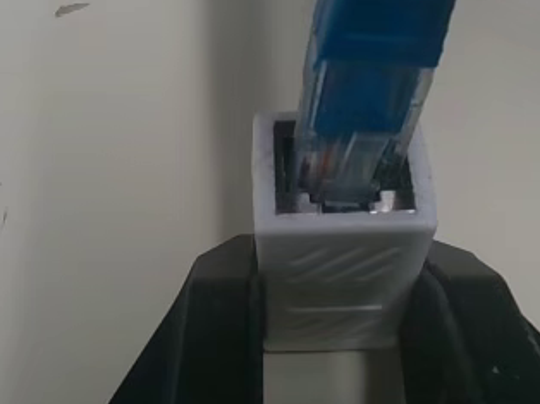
How far do you reckon the point at 92,162 is from the white coupler seen at 344,246?
(A) 11.0 centimetres
(B) 5.7 centimetres

B

How much distance separates the camera from the point at 92,162?
(A) 43.0 centimetres
(B) 22.5 centimetres
(C) 11.7 centimetres
(D) 82.2 centimetres

C

Q: distance between the point at 327,318 and the point at 210,274? (Unit: centimeters)

1.9 centimetres.

Please report the distance between the lens and the white coupler seen at 344,246.
(A) 29.3 centimetres
(B) 7.7 centimetres
(C) 15.1 centimetres

B

Taking 10 centimetres as the threshold, is the point at 210,274 beyond it from the camera?
(A) Yes
(B) No

B

